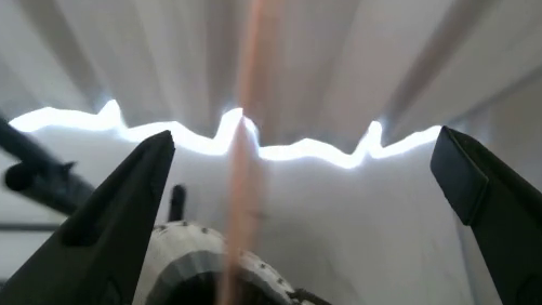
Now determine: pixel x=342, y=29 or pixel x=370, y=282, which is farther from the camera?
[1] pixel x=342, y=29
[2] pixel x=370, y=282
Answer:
2
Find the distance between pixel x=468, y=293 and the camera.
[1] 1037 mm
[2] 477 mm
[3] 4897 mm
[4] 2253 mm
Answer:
1
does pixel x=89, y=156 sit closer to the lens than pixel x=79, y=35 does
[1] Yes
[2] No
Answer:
2
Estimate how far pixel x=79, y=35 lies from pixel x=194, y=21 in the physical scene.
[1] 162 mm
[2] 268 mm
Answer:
2
